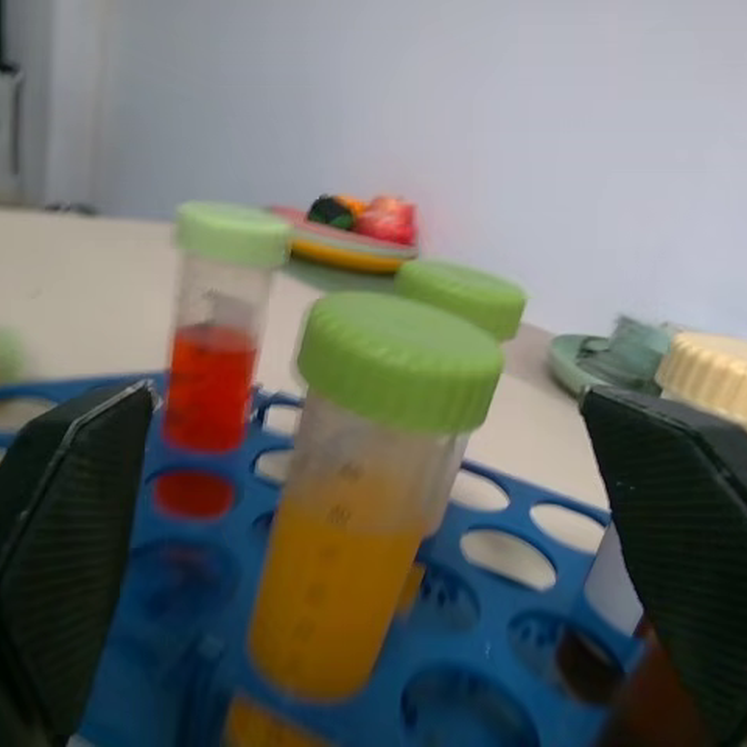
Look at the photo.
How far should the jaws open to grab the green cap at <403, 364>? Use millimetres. Approximately 33 mm
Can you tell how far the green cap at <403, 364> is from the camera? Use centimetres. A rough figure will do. Approximately 10 cm
